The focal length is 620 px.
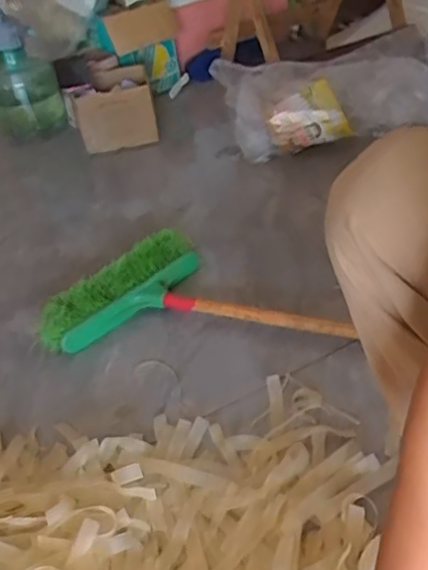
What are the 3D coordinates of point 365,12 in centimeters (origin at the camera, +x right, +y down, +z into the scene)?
(40.0, -72.0, 164.9)

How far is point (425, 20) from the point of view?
4.302 ft

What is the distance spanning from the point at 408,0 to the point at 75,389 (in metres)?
1.148

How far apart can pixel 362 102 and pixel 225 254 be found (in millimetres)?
426

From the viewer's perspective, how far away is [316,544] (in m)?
0.637

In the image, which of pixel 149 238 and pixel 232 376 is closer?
pixel 232 376

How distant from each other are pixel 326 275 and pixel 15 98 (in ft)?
3.248

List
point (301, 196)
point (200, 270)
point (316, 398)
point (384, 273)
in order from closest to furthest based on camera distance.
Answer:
point (384, 273), point (316, 398), point (200, 270), point (301, 196)

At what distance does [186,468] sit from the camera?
0.720 meters

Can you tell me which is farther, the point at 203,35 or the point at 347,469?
the point at 203,35

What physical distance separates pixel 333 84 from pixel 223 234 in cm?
37.2

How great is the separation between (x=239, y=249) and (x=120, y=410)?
1.233ft

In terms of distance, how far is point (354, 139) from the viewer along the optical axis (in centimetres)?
123.1

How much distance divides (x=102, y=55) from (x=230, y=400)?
3.264 feet

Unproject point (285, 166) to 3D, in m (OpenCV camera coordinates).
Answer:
(0.146, -0.240, 1.264)

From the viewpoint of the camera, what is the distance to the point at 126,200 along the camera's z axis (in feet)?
4.617

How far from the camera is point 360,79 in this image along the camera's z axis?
120.7 centimetres

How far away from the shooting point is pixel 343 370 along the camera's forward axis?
2.710 ft

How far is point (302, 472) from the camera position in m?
0.694

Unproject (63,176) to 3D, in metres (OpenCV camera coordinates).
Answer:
(-0.333, -0.240, 1.396)

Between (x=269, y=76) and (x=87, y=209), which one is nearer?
(x=269, y=76)

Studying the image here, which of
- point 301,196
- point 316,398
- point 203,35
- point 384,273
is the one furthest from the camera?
point 203,35

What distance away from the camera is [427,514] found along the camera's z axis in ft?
1.070
